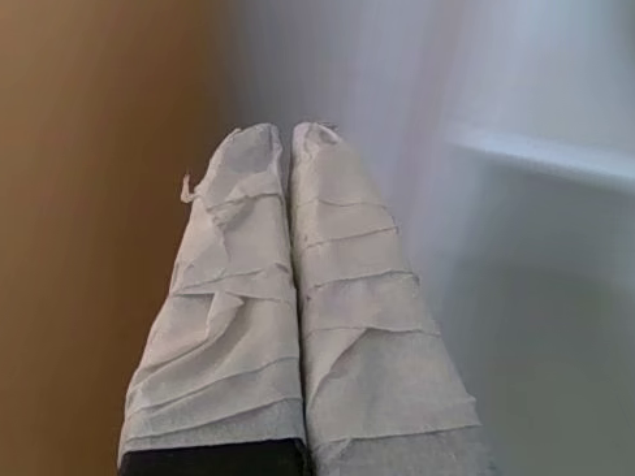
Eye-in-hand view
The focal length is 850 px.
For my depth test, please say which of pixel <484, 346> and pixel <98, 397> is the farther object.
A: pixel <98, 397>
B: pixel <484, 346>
B
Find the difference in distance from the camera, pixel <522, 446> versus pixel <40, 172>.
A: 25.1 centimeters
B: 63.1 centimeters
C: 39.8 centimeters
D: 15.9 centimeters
B
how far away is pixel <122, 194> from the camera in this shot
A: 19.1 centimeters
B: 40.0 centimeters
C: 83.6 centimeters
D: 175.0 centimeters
B
